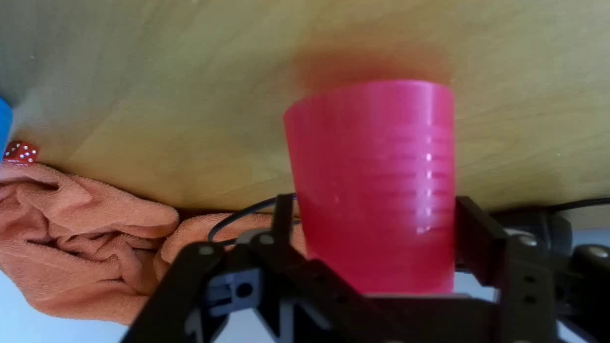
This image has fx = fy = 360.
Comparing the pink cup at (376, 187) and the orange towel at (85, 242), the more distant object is the orange towel.
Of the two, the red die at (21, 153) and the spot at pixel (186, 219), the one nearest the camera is the red die at (21, 153).
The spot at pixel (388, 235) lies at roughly 133 mm from the camera.
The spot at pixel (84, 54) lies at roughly 174 mm from the camera.
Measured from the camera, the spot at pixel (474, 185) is 250 mm away.
